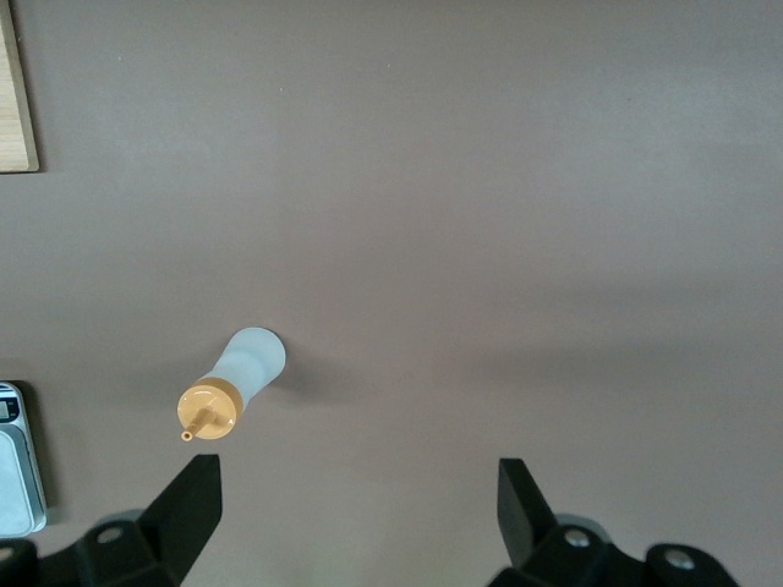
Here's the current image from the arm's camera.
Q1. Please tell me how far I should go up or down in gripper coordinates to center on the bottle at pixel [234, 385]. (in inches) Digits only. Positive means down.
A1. 2.1

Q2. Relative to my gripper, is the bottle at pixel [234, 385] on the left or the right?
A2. left

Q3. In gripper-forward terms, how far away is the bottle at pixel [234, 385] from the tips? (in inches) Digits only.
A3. 10.3

